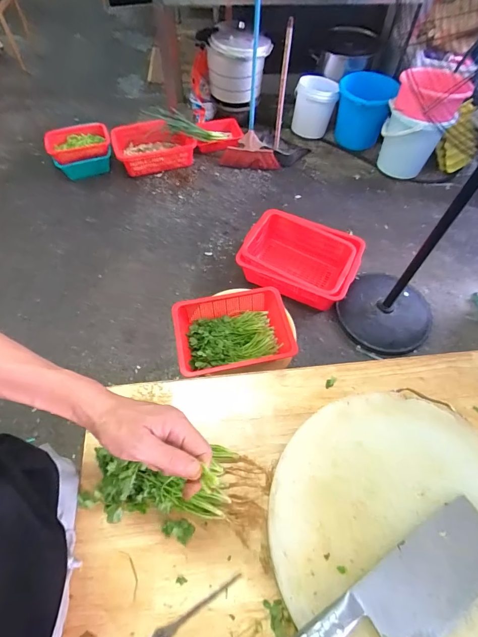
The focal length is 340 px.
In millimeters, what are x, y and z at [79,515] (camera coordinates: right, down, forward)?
(-229, 284, 494)

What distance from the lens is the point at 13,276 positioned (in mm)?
1784

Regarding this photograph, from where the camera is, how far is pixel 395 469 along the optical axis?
49.1 centimetres

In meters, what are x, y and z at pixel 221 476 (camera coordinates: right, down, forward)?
(-0.027, 0.240, 0.519)

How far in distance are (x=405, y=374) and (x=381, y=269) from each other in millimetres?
1212

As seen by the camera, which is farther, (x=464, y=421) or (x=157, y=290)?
(x=157, y=290)

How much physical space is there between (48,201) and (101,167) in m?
0.368

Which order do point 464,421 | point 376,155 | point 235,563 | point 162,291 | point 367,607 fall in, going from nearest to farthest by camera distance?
point 367,607
point 235,563
point 464,421
point 162,291
point 376,155

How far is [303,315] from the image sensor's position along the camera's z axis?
5.020 ft

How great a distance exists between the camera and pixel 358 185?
193.6 cm

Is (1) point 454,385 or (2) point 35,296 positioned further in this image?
(2) point 35,296

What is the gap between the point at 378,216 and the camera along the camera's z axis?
180.7cm

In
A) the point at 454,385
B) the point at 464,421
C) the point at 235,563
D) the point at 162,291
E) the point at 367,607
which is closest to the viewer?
the point at 367,607

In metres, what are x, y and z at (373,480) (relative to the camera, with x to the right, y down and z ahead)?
(0.191, 0.229, 0.484)

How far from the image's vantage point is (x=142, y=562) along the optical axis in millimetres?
467

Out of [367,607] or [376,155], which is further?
[376,155]

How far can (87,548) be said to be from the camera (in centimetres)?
47.5

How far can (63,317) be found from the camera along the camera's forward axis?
1.573 m

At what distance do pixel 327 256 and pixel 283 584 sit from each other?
1393 mm

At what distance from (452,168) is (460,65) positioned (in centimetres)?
47.9

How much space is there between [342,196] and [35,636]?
6.613ft

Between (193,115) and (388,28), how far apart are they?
51.08 inches

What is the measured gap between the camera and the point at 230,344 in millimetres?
924
